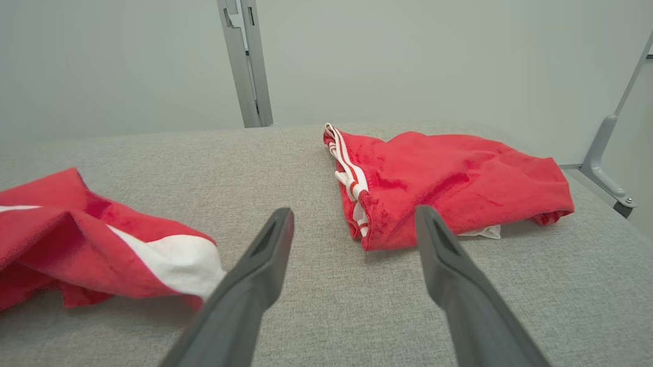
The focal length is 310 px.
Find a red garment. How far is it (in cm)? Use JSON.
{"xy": [44, 236], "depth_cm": 15.8}
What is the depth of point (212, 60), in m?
0.68
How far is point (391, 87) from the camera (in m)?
0.76
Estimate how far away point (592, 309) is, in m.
0.20
